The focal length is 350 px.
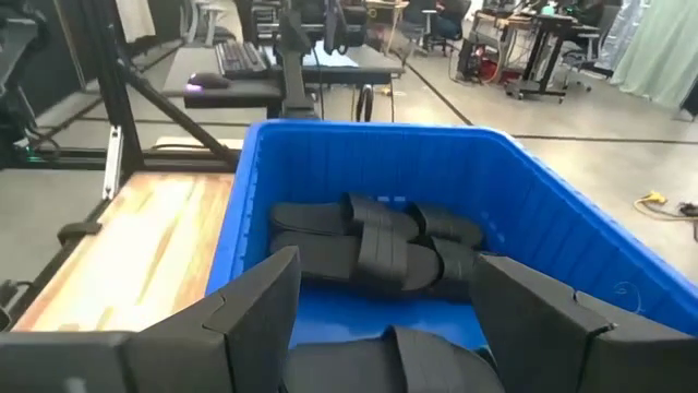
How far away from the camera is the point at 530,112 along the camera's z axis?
4029mm

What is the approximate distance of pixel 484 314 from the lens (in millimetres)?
93

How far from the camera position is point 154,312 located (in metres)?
0.490

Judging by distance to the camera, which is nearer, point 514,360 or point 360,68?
point 514,360

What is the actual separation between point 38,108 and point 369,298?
3.385 metres

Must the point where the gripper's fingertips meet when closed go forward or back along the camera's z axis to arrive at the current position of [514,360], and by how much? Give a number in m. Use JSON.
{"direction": "back", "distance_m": 0.029}

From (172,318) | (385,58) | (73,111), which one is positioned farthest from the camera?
(73,111)

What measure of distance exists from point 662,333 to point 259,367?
0.073 meters

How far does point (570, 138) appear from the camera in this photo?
3.503 metres

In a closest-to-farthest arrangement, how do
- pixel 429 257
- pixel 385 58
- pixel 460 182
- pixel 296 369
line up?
1. pixel 296 369
2. pixel 429 257
3. pixel 460 182
4. pixel 385 58

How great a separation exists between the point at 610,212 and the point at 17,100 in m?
3.018

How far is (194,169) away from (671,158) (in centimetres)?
415.5

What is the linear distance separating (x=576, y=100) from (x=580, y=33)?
32.03 inches

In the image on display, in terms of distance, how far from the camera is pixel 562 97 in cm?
459.1

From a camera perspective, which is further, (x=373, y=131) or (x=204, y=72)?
(x=204, y=72)

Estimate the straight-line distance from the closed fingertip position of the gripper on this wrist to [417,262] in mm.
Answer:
459

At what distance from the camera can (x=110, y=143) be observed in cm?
71.3

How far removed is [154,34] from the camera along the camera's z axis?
434.7 centimetres

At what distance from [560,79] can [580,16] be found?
81.1 cm

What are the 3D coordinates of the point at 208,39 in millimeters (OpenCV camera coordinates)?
(-1397, -1570, 3487)

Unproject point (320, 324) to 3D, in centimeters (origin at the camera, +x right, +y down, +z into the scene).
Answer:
(-4.1, 17.8, 49.8)

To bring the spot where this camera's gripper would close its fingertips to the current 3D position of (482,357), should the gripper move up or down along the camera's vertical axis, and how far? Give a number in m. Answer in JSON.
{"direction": "down", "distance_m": 0.170}

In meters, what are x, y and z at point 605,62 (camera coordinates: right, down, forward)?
(3.779, -1.993, 5.154)

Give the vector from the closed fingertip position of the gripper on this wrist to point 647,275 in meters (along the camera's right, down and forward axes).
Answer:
(0.295, 0.061, 0.249)

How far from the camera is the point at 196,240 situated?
618 mm

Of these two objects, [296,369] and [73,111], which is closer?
[296,369]

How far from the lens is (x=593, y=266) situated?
1.385ft
